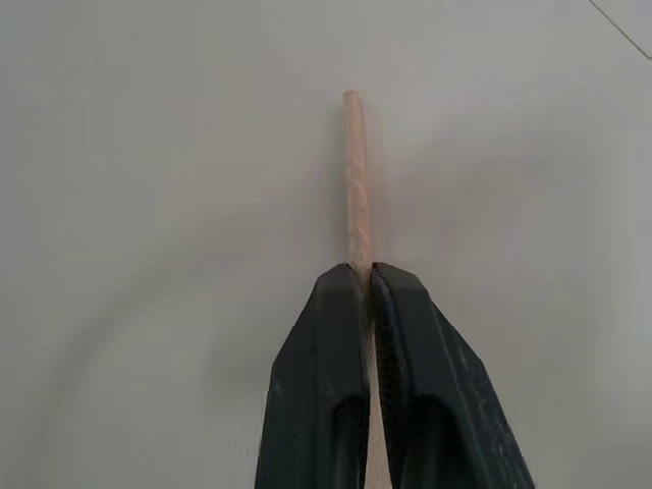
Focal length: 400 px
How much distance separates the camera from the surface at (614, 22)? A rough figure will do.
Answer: 5 inches, roughly.
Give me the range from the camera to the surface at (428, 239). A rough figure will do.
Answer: Roughly 4 inches.
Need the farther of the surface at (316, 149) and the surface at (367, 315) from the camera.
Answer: I think the surface at (316, 149).
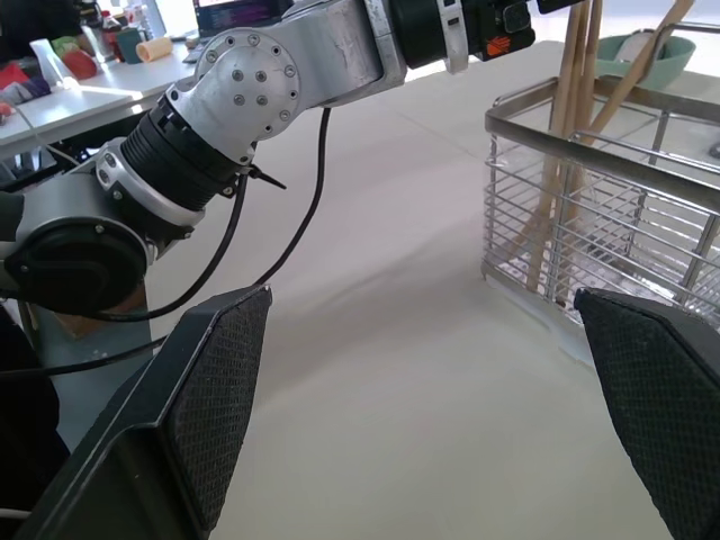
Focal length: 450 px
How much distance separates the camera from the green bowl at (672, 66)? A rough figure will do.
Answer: 22 inches, roughly.
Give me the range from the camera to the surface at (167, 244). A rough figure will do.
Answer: Roughly 11 inches.
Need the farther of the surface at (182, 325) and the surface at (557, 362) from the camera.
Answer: I think the surface at (557, 362).
